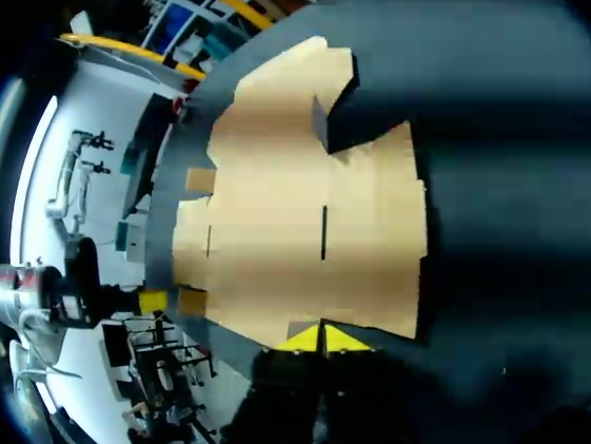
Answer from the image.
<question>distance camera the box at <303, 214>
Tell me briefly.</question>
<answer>The box at <303, 214> sits about 195 millimetres away.</answer>
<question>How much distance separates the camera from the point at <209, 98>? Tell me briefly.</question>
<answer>463 millimetres from the camera.</answer>
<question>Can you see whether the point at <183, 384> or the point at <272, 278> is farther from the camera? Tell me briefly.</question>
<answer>The point at <183, 384> is further.</answer>
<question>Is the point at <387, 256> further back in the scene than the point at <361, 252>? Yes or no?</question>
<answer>No.</answer>
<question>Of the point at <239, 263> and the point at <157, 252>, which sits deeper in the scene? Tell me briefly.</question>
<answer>That would be the point at <157, 252>.</answer>
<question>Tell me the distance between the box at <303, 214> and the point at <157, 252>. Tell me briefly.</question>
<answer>approx 482 millimetres</answer>
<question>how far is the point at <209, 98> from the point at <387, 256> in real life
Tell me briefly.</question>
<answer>Roughly 548 millimetres.</answer>
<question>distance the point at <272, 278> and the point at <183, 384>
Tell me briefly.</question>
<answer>2914 millimetres</answer>
